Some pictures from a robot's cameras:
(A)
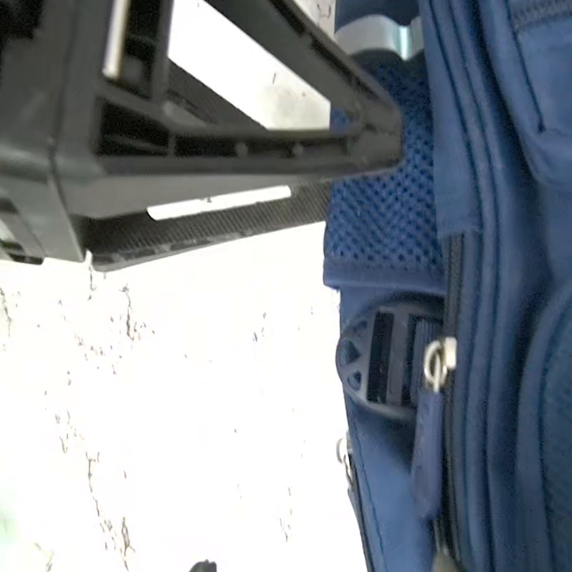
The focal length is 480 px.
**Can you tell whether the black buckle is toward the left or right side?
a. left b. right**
b

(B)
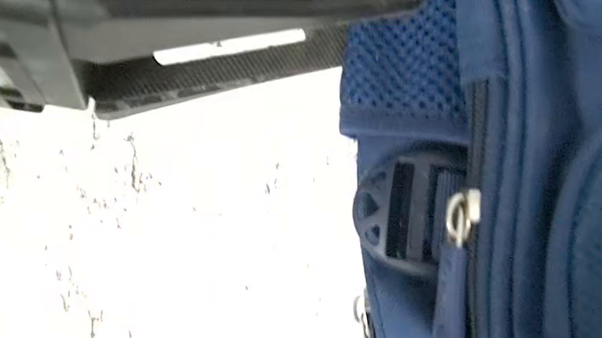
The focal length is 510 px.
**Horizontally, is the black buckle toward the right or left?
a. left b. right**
b

